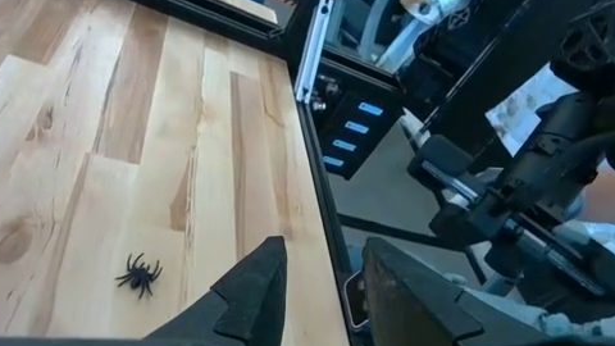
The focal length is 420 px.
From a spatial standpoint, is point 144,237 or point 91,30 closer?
point 144,237

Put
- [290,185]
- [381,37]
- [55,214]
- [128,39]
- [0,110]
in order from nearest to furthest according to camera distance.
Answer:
[55,214]
[0,110]
[290,185]
[128,39]
[381,37]

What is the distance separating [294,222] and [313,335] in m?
0.12

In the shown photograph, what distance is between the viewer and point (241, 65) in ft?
1.88

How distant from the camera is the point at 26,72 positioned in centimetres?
37.1

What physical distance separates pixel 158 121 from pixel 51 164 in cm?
11.8

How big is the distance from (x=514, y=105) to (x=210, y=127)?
212.6 cm

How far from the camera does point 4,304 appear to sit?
23.3cm

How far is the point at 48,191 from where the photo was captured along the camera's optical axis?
298mm

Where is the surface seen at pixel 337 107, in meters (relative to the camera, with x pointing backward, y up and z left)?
(-0.723, 0.113, -0.051)

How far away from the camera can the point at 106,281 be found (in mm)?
274

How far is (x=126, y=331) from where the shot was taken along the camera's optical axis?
0.26m

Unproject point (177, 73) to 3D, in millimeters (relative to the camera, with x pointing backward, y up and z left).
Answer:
(-486, 117, 154)

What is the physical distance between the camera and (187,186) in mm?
370

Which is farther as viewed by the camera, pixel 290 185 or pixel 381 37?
pixel 381 37

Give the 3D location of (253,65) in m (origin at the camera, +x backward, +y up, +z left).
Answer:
(-0.591, 0.151, 0.078)

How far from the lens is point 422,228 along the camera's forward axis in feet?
7.04

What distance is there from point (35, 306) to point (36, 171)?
113 millimetres

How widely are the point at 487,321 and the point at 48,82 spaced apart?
1.393 ft

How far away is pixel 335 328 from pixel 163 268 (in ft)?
0.48

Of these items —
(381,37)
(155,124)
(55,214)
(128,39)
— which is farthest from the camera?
(381,37)

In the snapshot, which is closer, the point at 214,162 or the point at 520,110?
the point at 214,162

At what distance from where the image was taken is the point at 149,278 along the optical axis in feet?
0.95
